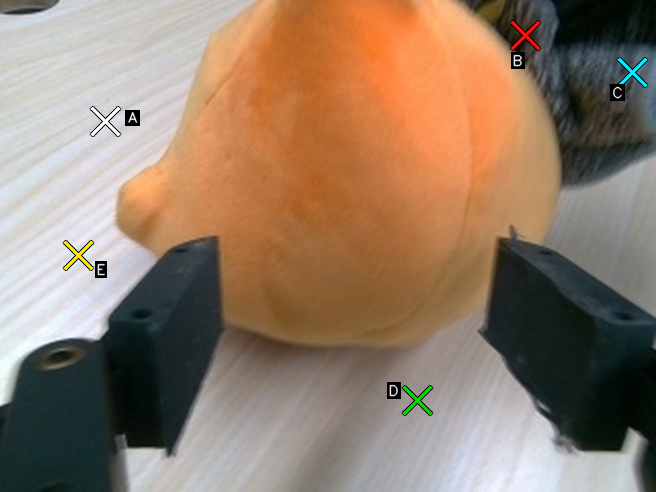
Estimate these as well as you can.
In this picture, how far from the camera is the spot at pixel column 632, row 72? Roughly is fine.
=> about 13 centimetres
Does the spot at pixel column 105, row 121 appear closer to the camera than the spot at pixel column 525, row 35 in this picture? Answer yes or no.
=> no
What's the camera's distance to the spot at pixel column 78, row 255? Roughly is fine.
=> about 18 centimetres
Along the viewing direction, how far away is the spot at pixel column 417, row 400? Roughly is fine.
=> about 16 centimetres
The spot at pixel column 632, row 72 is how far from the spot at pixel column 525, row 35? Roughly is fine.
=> about 3 centimetres
